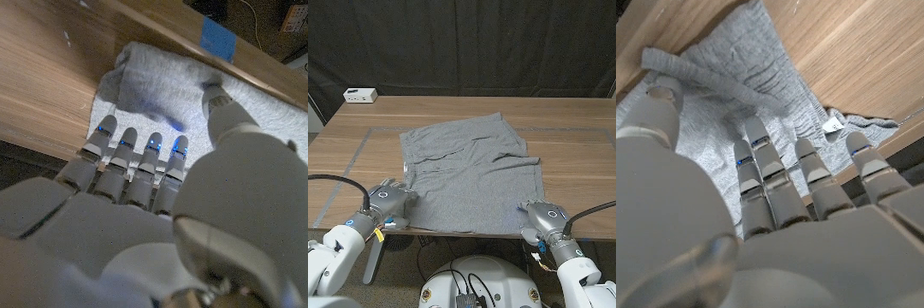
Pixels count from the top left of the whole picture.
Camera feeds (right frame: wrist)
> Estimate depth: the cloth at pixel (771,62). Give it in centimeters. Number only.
15.8
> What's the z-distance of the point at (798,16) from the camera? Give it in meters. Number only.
0.157
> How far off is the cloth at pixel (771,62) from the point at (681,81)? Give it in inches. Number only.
2.4
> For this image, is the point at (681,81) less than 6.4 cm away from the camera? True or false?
False
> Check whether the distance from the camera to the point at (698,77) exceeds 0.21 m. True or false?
False
